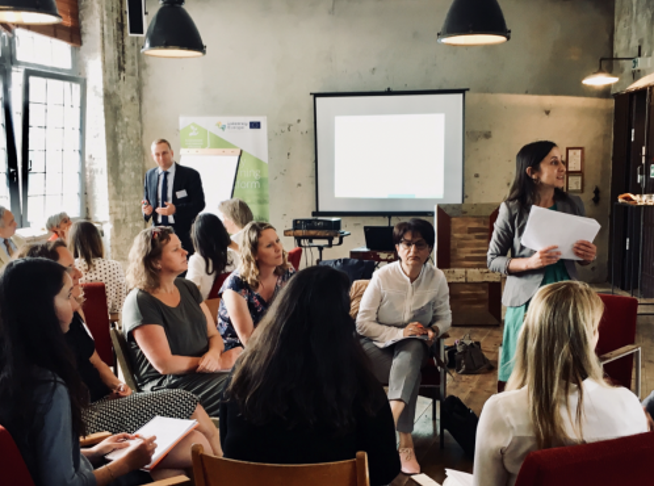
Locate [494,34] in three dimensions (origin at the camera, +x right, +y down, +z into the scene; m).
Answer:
(0.97, -1.21, 4.24)

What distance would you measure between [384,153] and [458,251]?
2.67m

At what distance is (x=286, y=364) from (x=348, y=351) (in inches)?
6.5

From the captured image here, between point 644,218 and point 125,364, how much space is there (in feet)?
22.3

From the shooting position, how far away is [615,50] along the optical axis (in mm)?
8970

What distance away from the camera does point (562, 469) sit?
57.3 inches

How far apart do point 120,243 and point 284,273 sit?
575 cm

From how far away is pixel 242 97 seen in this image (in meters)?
9.50

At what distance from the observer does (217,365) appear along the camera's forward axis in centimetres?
321

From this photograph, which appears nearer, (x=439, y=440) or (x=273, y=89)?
(x=439, y=440)

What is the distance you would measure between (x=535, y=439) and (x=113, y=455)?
126 centimetres

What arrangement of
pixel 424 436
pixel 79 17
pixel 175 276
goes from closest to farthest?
1. pixel 175 276
2. pixel 424 436
3. pixel 79 17

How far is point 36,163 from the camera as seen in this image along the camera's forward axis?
8.03 metres

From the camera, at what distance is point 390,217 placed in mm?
9333

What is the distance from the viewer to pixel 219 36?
9.43 meters

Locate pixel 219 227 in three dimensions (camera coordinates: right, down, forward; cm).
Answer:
(-62, -9, 424)

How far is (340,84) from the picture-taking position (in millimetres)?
9361

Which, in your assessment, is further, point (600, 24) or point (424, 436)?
point (600, 24)

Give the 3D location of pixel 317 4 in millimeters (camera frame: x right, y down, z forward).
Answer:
(-120, -3011, 9322)

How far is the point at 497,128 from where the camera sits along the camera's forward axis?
9.17 meters

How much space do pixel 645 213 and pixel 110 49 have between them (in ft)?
21.4

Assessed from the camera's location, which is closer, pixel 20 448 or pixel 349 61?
pixel 20 448

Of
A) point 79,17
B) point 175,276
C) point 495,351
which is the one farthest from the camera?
point 79,17
